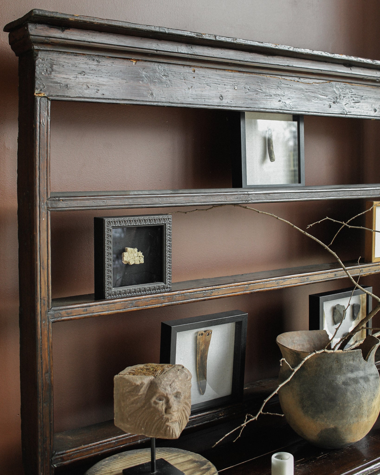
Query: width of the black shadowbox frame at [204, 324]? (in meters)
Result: 0.22
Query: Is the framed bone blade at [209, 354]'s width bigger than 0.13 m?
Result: Yes
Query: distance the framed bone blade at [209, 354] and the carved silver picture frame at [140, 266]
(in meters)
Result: 0.31
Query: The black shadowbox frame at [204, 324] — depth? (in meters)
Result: 1.72
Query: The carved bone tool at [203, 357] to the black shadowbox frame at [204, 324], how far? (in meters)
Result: 0.09
